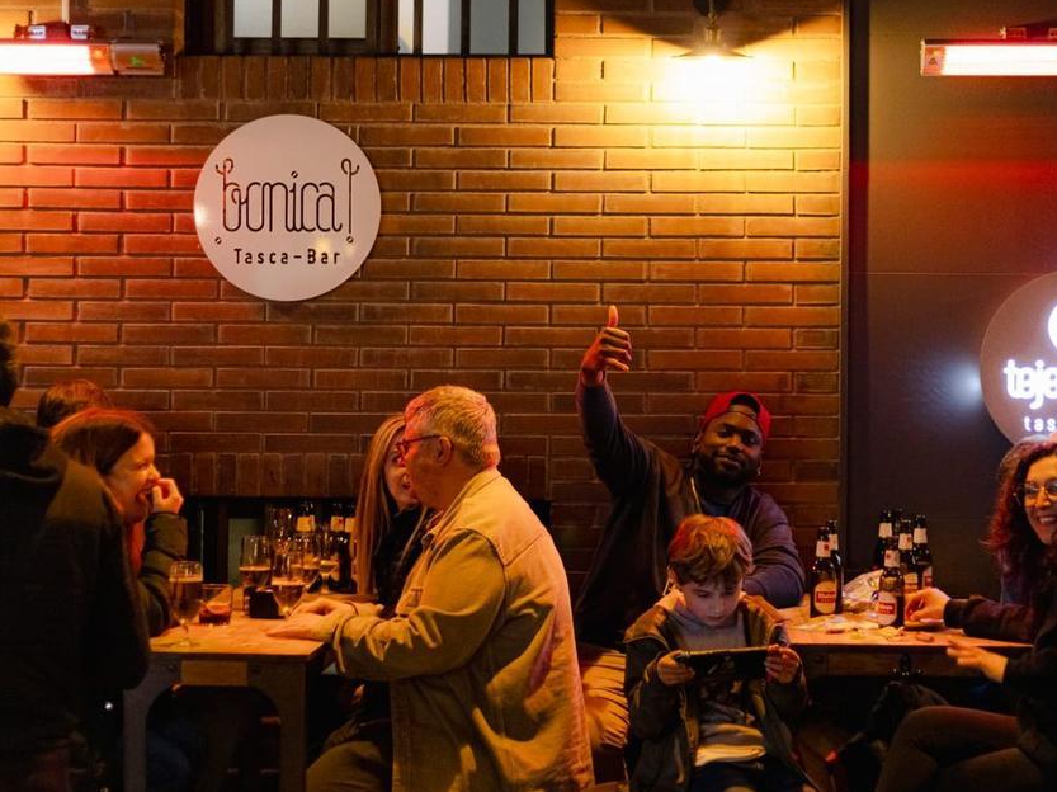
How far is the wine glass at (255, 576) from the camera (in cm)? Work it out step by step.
Endpoints: (249, 534), (245, 609)
Actual size ~ 26.3 cm
Apparent size = sqrt((249 - 245)**2 + (609 - 534)**2) = 75 px
Focal length ~ 1640 px
Distance from the camera = focal length * actual size / apparent size = 1640 * 26.3 / 75 = 575.1 cm
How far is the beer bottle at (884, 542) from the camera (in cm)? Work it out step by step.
Endpoints: (886, 510), (881, 567)
Actual size ~ 22.9 cm
Apparent size = sqrt((886 - 881)**2 + (567 - 510)**2) = 57 px
Distance from the camera = focal length * actual size / apparent size = 1640 * 22.9 / 57 = 658.9 cm
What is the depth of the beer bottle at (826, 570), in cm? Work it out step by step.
Endpoints: (828, 524), (826, 616)
Actual size ~ 34.2 cm
Apparent size = sqrt((828 - 826)**2 + (616 - 524)**2) = 92 px
Distance from the camera = focal length * actual size / apparent size = 1640 * 34.2 / 92 = 609.7 cm
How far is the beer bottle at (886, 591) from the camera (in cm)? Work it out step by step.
Endpoints: (890, 546), (886, 626)
Actual size ~ 28.4 cm
Apparent size = sqrt((890 - 886)**2 + (626 - 546)**2) = 80 px
Distance from the camera = focal length * actual size / apparent size = 1640 * 28.4 / 80 = 582.2 cm
